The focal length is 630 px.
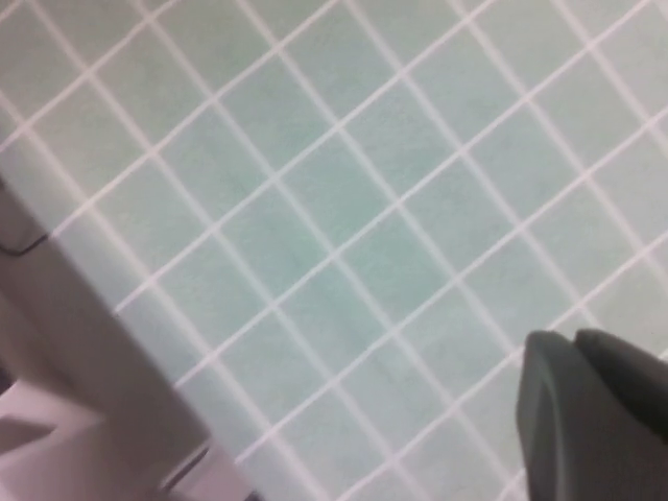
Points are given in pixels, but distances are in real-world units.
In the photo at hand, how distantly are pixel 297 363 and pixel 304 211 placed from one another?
0.253ft

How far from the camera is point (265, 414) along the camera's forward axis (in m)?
0.32

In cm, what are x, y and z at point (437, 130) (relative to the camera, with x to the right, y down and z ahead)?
(5.6, -6.3, 31.5)

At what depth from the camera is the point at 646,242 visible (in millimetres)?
317

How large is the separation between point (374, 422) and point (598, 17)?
230mm

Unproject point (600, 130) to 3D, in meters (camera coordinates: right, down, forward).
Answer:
(0.136, -0.063, 0.315)

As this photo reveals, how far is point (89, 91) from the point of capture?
1.029 feet

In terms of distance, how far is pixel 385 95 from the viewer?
31.4 cm

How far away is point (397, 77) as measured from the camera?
0.31 metres

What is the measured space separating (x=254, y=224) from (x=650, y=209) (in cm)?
19.8

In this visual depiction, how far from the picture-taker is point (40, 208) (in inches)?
12.42

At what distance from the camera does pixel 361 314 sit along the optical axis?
31.8cm

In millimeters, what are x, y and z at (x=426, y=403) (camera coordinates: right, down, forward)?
(51, 74, 319)

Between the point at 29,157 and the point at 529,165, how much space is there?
0.25m

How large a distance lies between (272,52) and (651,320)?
0.23 metres

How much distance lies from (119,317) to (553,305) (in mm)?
217

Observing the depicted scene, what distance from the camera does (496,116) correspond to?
12.41 inches

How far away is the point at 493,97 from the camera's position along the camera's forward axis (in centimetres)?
31.5
